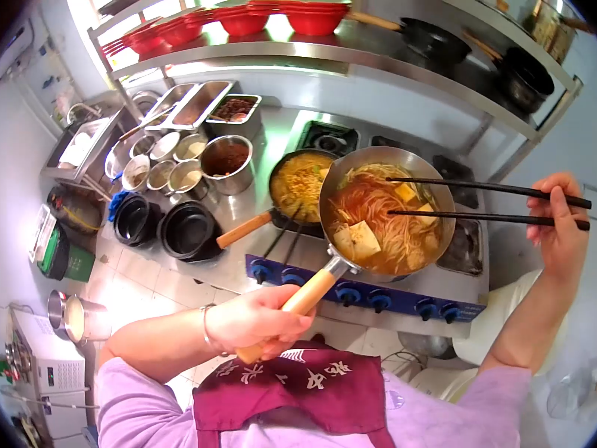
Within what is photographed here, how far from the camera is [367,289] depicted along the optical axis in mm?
543

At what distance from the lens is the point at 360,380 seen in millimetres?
224

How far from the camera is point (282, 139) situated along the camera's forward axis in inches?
41.67

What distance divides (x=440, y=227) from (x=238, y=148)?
28.30 inches

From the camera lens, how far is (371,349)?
48.22 inches

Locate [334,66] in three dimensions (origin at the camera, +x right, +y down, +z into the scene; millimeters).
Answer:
(139, -634, 760)

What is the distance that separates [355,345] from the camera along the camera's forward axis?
1.27m

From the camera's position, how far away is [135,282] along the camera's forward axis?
1.51 meters

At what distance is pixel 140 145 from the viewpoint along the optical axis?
82.6 cm

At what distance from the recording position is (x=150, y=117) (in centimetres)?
83.1

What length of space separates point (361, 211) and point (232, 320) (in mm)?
218

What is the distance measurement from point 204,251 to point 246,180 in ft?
0.95

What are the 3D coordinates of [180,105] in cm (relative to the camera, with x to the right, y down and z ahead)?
(-52.5, -53.0, 82.4)

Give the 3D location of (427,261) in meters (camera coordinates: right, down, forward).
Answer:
(0.167, 0.048, 0.263)

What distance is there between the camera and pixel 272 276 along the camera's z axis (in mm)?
574

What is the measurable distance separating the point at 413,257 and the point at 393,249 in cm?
2.9

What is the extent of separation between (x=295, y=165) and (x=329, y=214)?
287 mm
